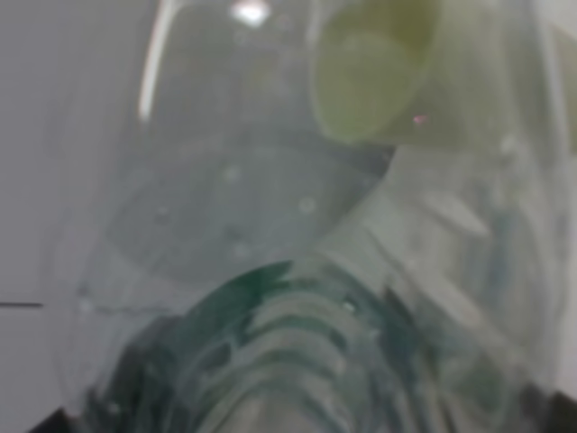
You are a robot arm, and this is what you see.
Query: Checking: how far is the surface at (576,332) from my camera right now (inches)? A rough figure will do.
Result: 9 inches
